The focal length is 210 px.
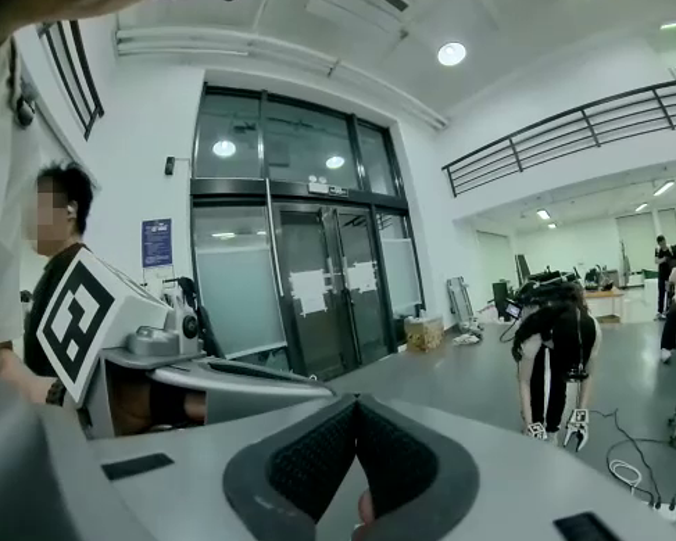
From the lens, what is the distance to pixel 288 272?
8.882 feet

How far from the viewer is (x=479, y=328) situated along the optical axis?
3.59m

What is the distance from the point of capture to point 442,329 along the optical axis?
334.8 centimetres

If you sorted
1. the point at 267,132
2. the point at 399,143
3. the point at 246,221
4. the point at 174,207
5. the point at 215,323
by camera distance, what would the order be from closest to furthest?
the point at 174,207, the point at 215,323, the point at 246,221, the point at 267,132, the point at 399,143

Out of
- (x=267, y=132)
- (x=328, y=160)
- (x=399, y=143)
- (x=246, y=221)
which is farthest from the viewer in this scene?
(x=399, y=143)

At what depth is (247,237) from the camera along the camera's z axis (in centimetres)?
257.9

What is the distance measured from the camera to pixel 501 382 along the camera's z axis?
1.71 meters

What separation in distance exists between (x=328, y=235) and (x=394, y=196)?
1.71 meters

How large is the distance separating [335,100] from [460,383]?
505.2 cm

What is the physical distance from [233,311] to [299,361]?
1030mm

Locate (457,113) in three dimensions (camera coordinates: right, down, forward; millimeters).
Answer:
(2878, -4035, 4175)

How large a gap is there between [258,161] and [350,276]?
7.198ft

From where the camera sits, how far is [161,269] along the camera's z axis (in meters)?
1.75

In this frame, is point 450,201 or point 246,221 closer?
point 246,221

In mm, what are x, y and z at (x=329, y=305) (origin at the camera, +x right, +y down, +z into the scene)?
(-120, 498, 2931)

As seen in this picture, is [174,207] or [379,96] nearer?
[174,207]

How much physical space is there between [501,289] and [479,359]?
11.126 feet

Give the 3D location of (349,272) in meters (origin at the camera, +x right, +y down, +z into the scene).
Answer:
(0.168, 0.030, 3.178)

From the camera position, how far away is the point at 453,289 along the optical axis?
12.617 ft

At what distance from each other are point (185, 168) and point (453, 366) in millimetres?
4092

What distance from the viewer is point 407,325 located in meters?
3.38

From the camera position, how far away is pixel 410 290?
12.456 feet

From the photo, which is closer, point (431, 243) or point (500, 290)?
point (431, 243)
